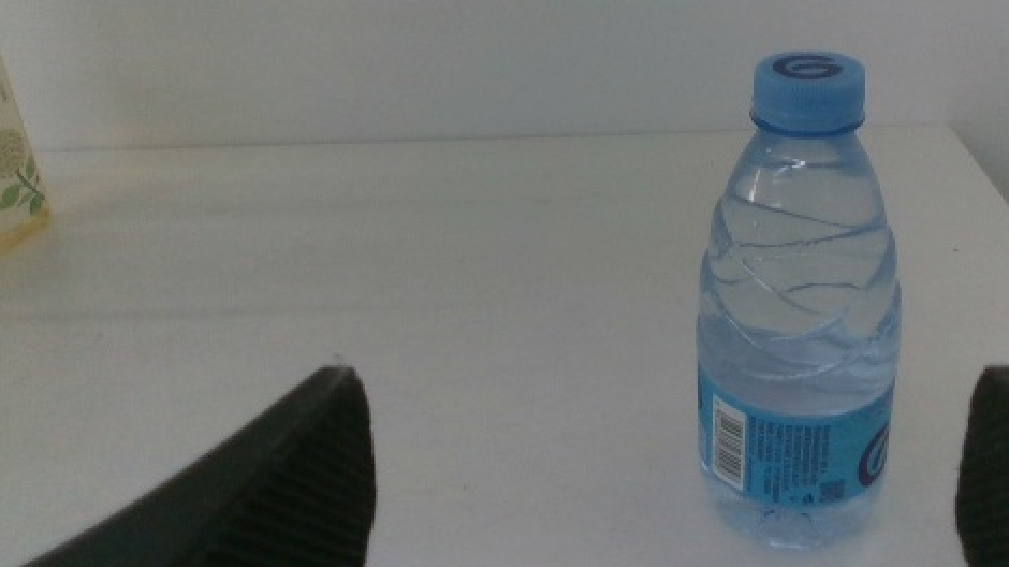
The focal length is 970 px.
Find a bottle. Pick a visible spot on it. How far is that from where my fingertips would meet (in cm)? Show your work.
Where the fingertips would meet: at (670, 438), depth ≈ 11.9 cm
Bottle: at (799, 312), depth ≈ 27.9 cm
Forward = object depth − fingertip depth = 27.9 − 11.9 = 16.0 cm
Right of the fingertips ≈ 4.6 cm
Down from the fingertips ≈ 0.7 cm
Straight-line distance = √(forward² + right² + down²) = √(16.0² + 4.6² + 0.7²) = 16.7 cm
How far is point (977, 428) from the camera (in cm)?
11.4
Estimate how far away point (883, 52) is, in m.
0.61
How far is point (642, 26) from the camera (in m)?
0.61
